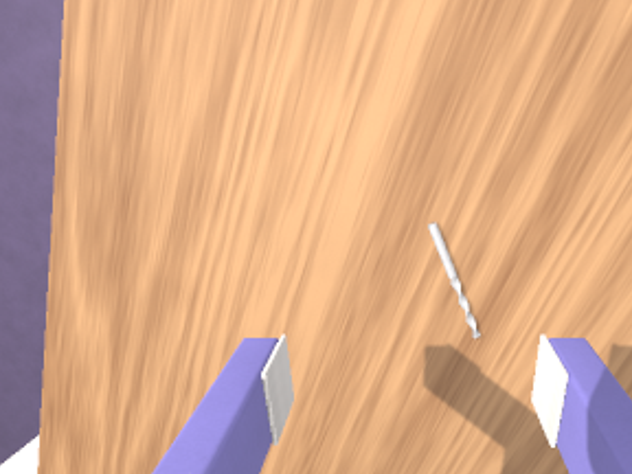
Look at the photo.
Of the point at <9, 367> and the point at <40, 161>, the shallower in depth is the point at <40, 161>.
From the lens, the point at <400, 385> is about 179 millimetres away.
In this photo, of the point at <161, 84> and the point at <595, 145>, the more distant one is the point at <161, 84>.
The point at <532, 363> has a depth from the camera of 161 millimetres.
The distance between the lens and the point at <538, 323> is 157 millimetres.
As the crow flies, the point at <9, 367> to the point at <161, 84> is 1625 millimetres.
